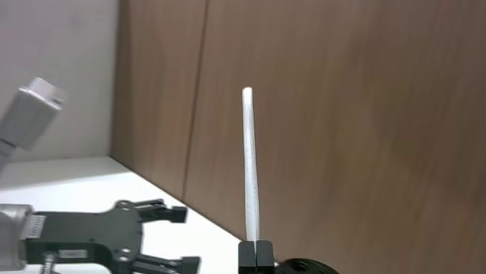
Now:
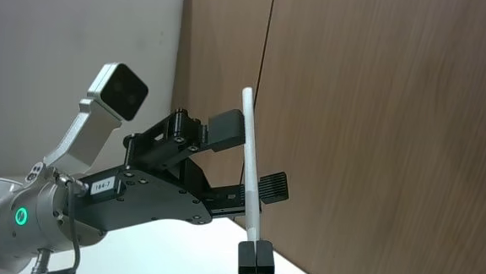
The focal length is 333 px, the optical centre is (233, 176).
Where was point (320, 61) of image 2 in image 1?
[216, 19]
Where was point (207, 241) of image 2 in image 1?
hidden
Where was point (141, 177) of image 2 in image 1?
moved
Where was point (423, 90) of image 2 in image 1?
[309, 45]
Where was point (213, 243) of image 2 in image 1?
hidden
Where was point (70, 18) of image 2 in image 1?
out of view
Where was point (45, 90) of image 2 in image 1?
out of view
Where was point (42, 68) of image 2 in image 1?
out of view
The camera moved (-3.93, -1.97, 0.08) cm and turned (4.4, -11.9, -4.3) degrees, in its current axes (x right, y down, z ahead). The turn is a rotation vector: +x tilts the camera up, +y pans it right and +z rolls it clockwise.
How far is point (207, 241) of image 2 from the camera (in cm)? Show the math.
In image 1: hidden, so can't triangulate
Estimated depth ≈ 62.9 cm
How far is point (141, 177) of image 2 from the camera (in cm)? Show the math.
In image 1: it moved, so can't triangulate
Estimated depth ≈ 20.7 cm
